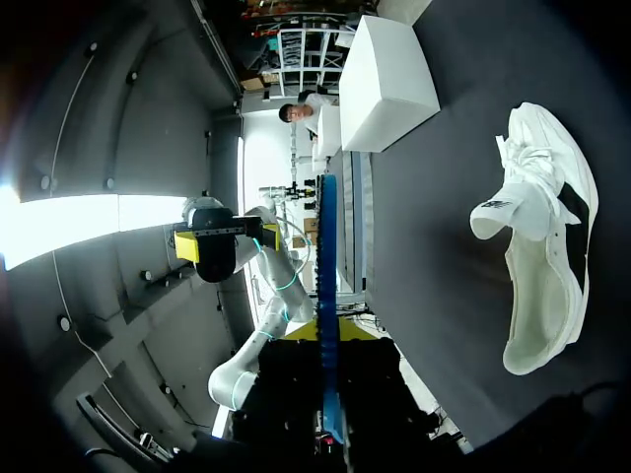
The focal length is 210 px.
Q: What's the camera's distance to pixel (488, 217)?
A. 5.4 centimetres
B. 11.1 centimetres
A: B. 11.1 centimetres
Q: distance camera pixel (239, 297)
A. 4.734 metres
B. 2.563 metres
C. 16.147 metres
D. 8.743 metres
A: A. 4.734 metres
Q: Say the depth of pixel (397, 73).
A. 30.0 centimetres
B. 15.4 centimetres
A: A. 30.0 centimetres
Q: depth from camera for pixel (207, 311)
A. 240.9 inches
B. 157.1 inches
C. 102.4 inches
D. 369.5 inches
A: B. 157.1 inches
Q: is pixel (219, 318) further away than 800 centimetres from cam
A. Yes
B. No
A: B. No
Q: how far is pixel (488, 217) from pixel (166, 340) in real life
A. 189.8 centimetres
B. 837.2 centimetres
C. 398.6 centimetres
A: C. 398.6 centimetres
